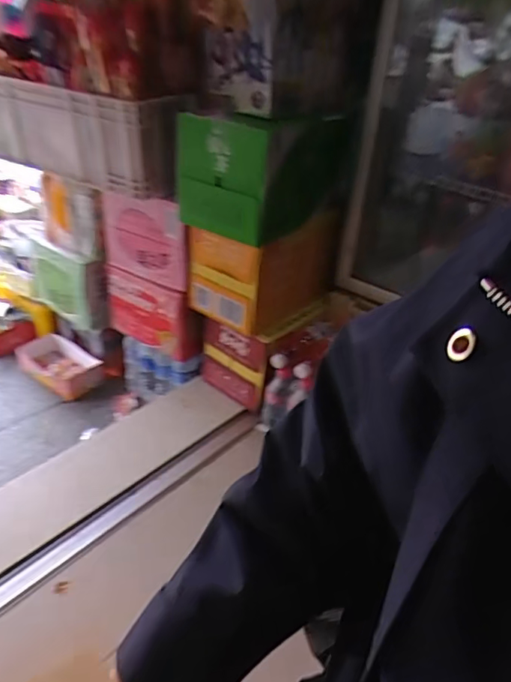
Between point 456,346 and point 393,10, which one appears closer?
point 456,346

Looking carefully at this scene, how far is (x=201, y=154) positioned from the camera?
92.5cm

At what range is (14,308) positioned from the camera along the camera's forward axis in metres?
1.573

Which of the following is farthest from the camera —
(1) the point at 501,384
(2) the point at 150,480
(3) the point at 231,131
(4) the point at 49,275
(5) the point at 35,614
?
(4) the point at 49,275

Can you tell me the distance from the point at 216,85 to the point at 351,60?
0.935 feet

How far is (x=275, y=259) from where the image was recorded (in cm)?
108.1

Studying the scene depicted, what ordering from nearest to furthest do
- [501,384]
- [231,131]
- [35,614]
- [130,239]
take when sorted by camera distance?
[501,384]
[35,614]
[231,131]
[130,239]

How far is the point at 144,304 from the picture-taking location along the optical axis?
1223 mm

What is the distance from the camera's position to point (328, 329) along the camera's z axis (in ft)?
3.821

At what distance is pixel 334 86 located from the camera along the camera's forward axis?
1025 mm

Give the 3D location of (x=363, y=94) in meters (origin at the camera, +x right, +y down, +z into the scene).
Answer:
(0.221, -0.506, 1.061)

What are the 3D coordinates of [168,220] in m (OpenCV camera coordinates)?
(-0.179, -0.248, 1.066)

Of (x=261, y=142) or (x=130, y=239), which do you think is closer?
(x=261, y=142)

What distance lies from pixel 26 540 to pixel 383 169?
1.024 metres

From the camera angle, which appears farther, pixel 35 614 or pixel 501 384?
pixel 35 614

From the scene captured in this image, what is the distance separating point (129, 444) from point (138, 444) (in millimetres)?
19

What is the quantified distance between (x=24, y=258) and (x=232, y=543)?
1.330m

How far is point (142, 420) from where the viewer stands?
44.39 inches

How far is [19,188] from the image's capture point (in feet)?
6.451

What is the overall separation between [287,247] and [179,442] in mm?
478

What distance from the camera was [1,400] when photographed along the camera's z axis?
1.378 meters

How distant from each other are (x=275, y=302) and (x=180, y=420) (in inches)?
13.46

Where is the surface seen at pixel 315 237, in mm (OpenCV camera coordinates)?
(133, -229, 1137)
